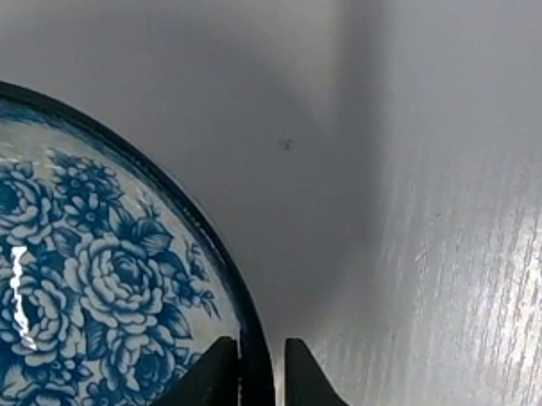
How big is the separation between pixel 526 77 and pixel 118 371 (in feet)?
0.40

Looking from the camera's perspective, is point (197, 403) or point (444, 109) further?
point (444, 109)

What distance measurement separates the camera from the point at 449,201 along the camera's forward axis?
0.17 metres

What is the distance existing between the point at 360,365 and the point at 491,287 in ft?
0.13

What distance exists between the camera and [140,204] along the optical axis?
164 millimetres

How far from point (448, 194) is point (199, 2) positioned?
0.243ft

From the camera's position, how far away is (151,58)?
6.84 inches

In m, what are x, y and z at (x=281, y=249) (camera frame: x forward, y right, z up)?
(0.178, 0.003, -0.012)

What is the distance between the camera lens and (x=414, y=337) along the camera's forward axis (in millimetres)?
177

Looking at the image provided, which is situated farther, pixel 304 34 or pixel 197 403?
pixel 304 34

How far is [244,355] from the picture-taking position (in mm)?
136

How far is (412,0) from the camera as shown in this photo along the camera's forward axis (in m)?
0.16

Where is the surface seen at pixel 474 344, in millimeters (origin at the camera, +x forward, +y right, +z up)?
(175, 52, -36)

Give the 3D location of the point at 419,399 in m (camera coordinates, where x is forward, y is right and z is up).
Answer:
(0.181, 0.039, -0.052)

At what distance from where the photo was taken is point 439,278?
0.568ft

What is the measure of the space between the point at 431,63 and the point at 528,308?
0.06 meters

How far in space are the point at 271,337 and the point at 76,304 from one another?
5.1 centimetres

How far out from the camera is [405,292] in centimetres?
17.5

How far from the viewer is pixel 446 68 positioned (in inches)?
6.41
